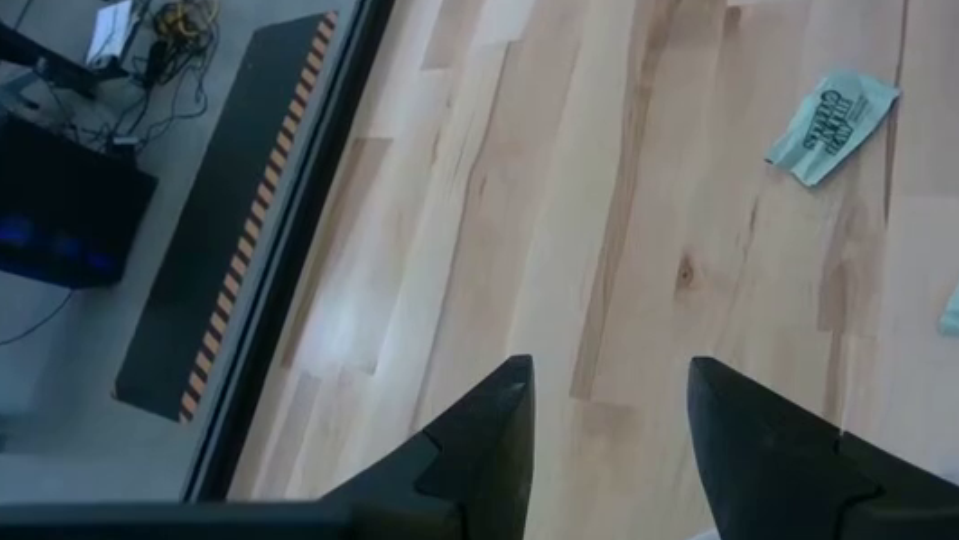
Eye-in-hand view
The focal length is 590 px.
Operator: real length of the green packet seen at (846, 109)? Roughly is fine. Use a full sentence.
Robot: The longest side of the green packet seen at (846, 109) is approximately 6 cm.
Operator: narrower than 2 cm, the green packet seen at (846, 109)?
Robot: nope
